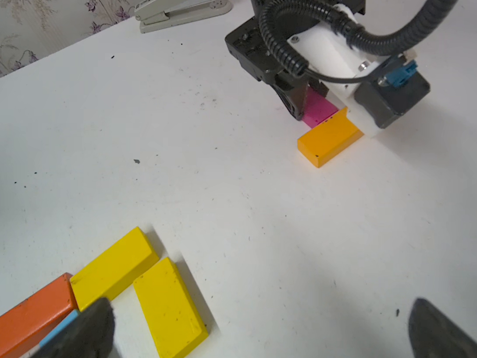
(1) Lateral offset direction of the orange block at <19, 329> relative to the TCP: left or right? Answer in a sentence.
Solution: In the photo, the orange block at <19, 329> is found to the left of the gripper.
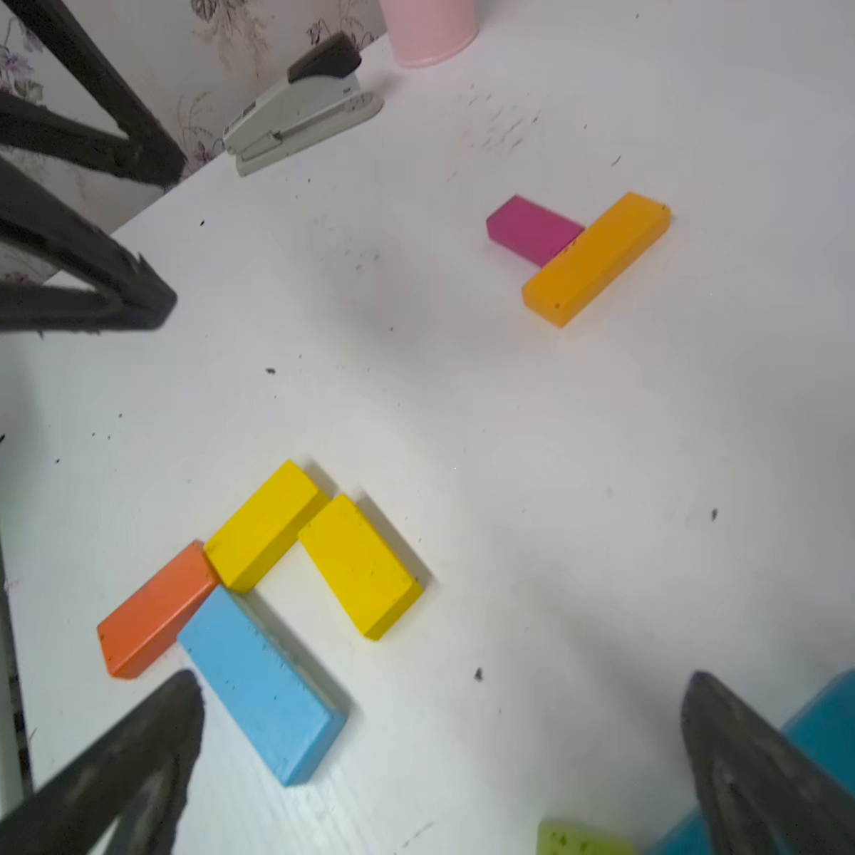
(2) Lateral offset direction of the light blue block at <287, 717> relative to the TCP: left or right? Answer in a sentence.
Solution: In the photo, the light blue block at <287, 717> is found to the left of the gripper.
